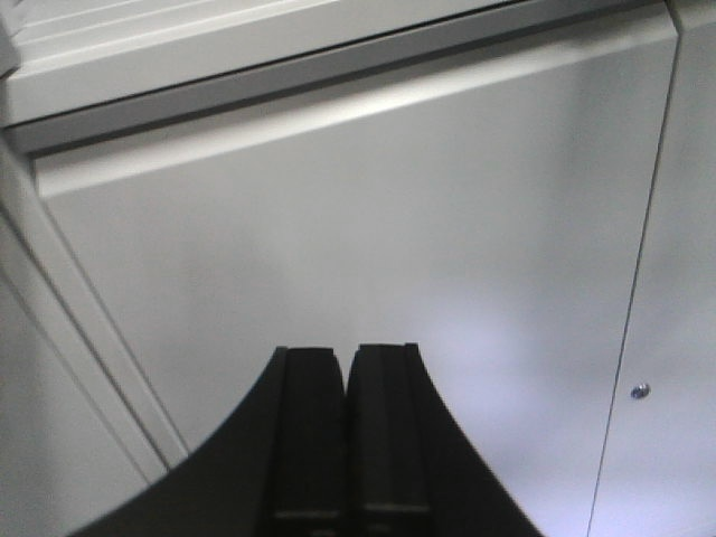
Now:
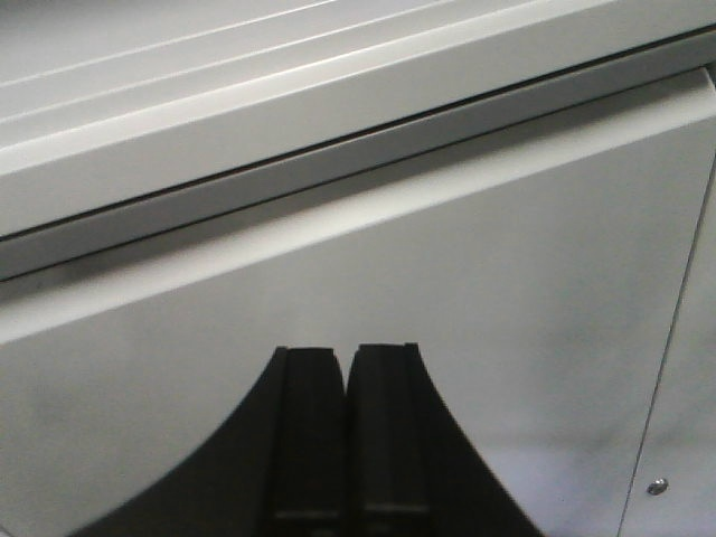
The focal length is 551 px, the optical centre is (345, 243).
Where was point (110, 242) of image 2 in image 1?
[209, 107]
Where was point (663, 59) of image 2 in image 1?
out of view
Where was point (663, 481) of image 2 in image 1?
[646, 386]
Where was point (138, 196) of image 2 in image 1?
[231, 72]
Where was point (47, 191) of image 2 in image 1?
[173, 62]
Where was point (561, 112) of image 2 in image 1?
[547, 30]
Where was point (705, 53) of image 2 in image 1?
out of view
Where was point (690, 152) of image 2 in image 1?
[652, 67]
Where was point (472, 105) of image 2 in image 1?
[475, 16]
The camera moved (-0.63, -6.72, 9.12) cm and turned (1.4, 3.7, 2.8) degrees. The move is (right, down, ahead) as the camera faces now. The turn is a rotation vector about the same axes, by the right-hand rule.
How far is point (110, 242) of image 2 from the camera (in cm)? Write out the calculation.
In image 1: (209, 107)
Lens distortion: small
Without the rotation = (209, 107) rotated by (-1.4, -3.7, -2.8) degrees = (165, 127)
Parallax in y = 127 - 242 = -115 px
Pixels from centre = 127 - 243 = -116 px
Depth = (focal length * move down - pixels from centre * move ahead) / parallax = (551 * (-6.72) - (-116) * 9.12) / (-115) = (-3702.72 - (-1057.92)) / (-115) = -2644.8 / (-115) = 23.0 cm
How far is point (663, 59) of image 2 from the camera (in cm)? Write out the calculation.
In image 1: out of view, so can't triangulate
Depth by eye ≈ 25.7 cm
